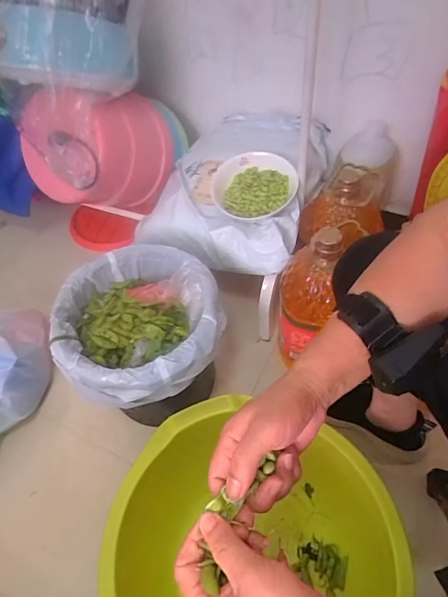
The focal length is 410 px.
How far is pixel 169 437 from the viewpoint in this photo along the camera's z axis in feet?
2.044

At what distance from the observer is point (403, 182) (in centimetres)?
106.0

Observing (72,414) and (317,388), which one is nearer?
(317,388)

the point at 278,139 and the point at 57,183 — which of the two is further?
the point at 278,139

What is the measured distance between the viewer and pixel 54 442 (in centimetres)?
85.3

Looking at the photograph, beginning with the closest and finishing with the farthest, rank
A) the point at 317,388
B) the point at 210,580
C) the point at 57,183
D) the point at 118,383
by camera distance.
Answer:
1. the point at 210,580
2. the point at 317,388
3. the point at 118,383
4. the point at 57,183

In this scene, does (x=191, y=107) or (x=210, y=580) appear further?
(x=191, y=107)

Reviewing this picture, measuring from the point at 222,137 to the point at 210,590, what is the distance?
1024 millimetres

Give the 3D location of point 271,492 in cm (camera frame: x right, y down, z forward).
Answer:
(3.7, 15.1, 31.6)

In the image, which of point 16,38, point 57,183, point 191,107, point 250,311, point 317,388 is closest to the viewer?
point 317,388

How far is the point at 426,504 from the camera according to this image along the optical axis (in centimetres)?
73.4

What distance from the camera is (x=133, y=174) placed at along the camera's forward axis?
3.402ft

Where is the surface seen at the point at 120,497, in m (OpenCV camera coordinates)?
(-0.147, 0.285, 0.581)

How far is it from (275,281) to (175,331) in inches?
10.30

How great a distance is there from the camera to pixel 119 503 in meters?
0.577

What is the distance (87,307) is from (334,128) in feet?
2.450

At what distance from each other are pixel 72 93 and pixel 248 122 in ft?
1.470

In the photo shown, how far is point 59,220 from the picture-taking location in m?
1.237

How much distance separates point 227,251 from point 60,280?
716mm

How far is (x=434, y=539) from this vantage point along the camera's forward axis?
2.302 ft

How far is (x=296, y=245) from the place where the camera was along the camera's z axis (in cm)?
85.2

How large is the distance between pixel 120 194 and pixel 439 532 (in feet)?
3.241

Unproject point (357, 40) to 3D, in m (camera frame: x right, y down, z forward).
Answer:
(0.274, -0.531, 0.836)
